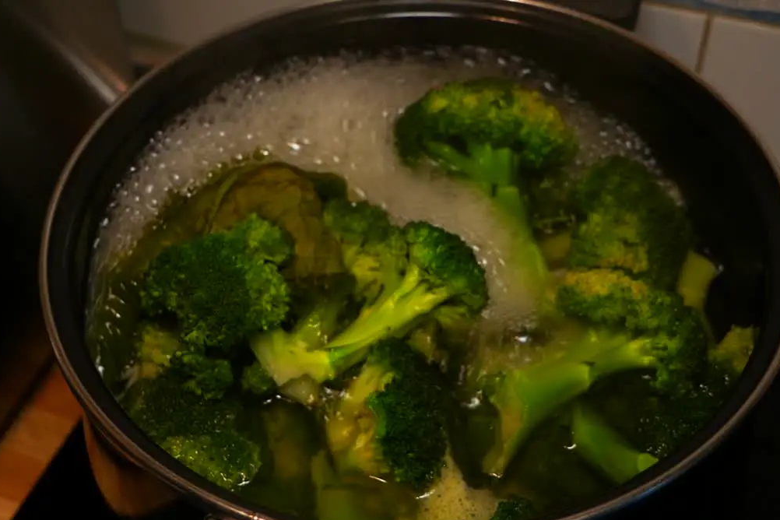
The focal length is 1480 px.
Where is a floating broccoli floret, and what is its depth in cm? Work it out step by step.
Pixel: (490, 149)
Opposite edges: (437, 89), (546, 274)
Span in pixels = sqrt((546 - 437)**2 + (274 - 89)**2) = 215 px
Actual span ~ 6.4 cm
Depth = focal length * actual span / span in pixels = 1480 * 6.4 / 215 = 44.1 cm
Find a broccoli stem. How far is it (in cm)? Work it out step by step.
Pixel: (532, 402)
Opposite edges: (483, 468), (582, 349)
Span in pixels = sqrt((582 - 483)**2 + (468 - 349)**2) = 155 px
Actual span ~ 4.1 cm
Depth = focal length * actual span / span in pixels = 1480 * 4.1 / 155 = 39.1 cm
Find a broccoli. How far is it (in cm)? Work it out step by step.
Pixel: (375, 320)
Opposite edges: (245, 386), (472, 254)
Span in pixels = sqrt((472 - 245)**2 + (386 - 254)**2) = 263 px
Actual span ~ 7.2 cm
Depth = focal length * actual span / span in pixels = 1480 * 7.2 / 263 = 40.5 cm
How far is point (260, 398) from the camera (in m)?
0.401
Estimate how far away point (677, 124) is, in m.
0.436
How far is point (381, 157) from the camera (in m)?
0.456
